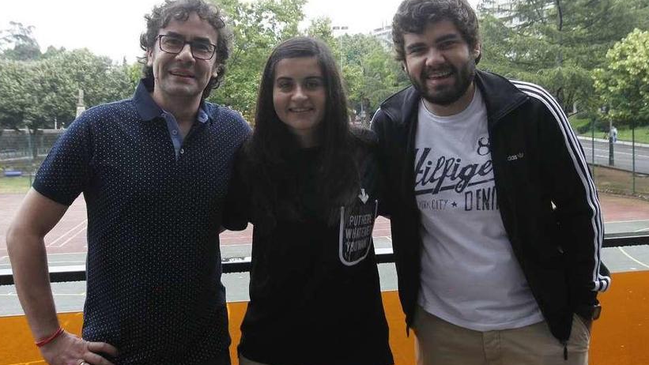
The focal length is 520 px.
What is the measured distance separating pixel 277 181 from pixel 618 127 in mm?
2900

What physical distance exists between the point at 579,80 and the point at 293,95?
2.60 metres

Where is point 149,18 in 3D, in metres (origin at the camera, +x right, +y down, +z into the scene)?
(-0.40, -0.38, 1.19)

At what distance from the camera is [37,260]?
104 centimetres

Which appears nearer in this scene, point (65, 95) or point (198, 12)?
point (198, 12)

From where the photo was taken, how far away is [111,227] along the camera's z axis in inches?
41.4

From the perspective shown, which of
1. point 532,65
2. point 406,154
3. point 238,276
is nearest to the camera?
point 406,154

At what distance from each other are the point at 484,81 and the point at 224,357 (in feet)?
2.93

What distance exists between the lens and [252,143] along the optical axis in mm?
1208

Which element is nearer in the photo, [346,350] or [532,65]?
[346,350]

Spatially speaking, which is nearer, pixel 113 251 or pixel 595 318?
pixel 113 251

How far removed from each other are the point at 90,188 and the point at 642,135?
3.30 m

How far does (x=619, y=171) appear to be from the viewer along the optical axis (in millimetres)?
2925

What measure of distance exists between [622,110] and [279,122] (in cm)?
273

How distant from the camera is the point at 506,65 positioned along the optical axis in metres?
3.40

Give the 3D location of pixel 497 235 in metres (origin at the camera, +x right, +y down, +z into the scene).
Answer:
(0.39, 0.12, 1.19)

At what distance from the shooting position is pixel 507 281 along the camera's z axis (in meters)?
1.19

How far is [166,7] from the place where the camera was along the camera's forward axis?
1155mm

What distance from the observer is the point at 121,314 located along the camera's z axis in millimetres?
1073

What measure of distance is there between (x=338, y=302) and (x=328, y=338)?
0.27ft

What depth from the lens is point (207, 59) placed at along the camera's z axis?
1164 millimetres

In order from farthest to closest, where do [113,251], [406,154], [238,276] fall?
[238,276] > [406,154] > [113,251]

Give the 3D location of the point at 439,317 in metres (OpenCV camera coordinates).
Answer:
(0.28, 0.33, 1.27)
